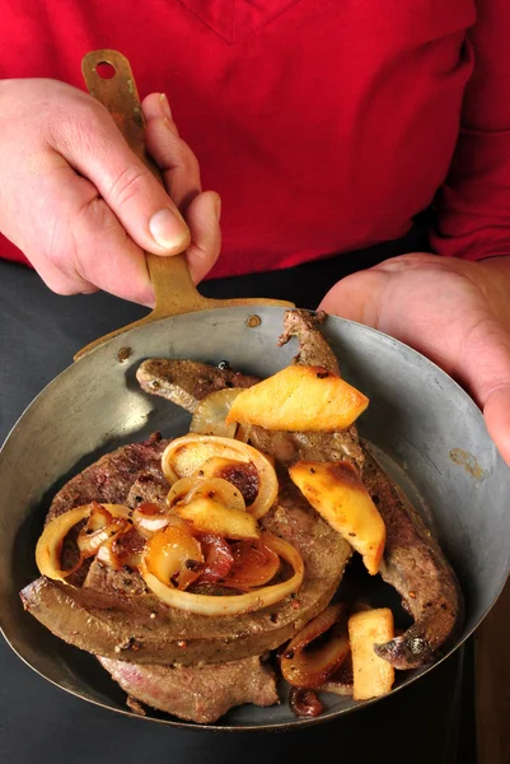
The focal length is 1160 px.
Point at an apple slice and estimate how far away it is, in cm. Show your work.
Location: (299, 401)
Edge pixels: (232, 404), (368, 399)
Apparent span = √((368 − 232)² + (404 − 399)²) = 136 px
Actual span ≈ 6.8 cm
Distance from the camera = focal length × actual span ÷ apparent span = 1160 × 6.8 ÷ 136 = 58.0 cm
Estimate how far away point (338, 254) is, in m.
0.77
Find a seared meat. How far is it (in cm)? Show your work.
Location: (396, 511)
Edge pixels: (286, 312), (447, 641)
Apparent span = √((447 − 286)² + (641 − 312)²) = 366 px
Actual span ≈ 17.7 cm
Distance from the camera = focal length × actual span ÷ apparent span = 1160 × 17.7 ÷ 366 = 56.1 cm
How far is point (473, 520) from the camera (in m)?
0.58
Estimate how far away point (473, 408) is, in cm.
57.0
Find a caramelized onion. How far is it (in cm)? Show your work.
Location: (229, 600)
Edge pixels: (157, 596), (303, 574)
Apparent span = √((303 − 157)² + (596 − 574)²) = 148 px
Actual span ≈ 6.7 cm
Distance from the camera = focal length × actual span ÷ apparent span = 1160 × 6.7 ÷ 148 = 52.5 cm
